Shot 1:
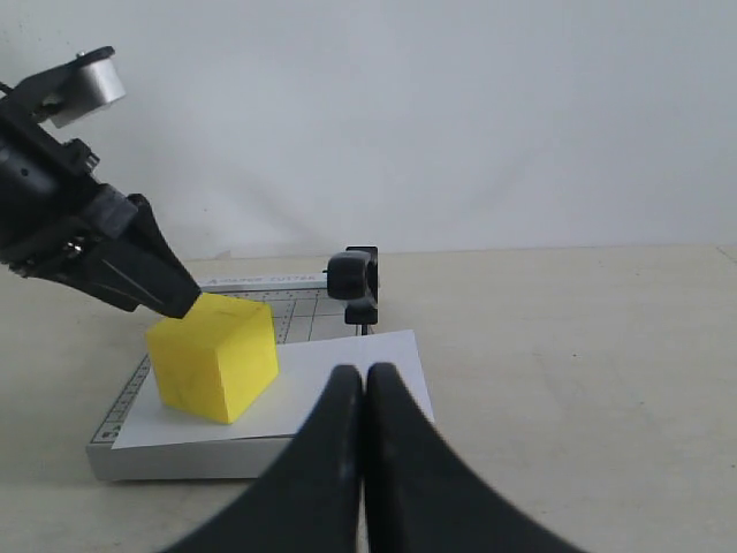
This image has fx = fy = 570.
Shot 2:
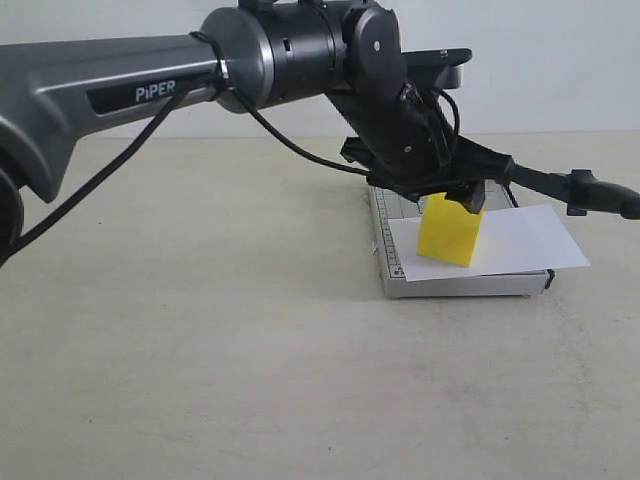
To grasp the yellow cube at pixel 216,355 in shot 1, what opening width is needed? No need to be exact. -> Approximately 8 cm.
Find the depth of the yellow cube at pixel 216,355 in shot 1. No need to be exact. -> I'd estimate 36 cm.
